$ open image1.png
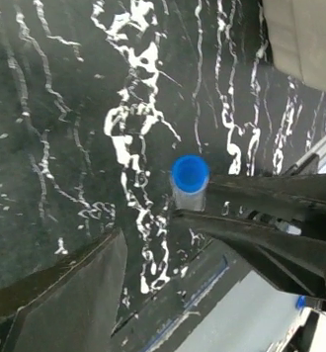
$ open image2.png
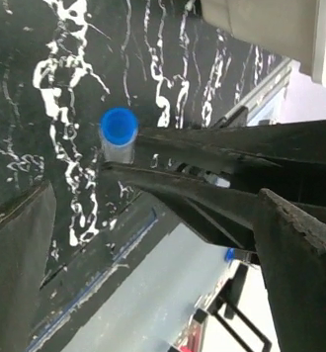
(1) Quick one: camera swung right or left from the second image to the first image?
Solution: left
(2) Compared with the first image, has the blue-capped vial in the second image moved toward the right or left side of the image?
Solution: left
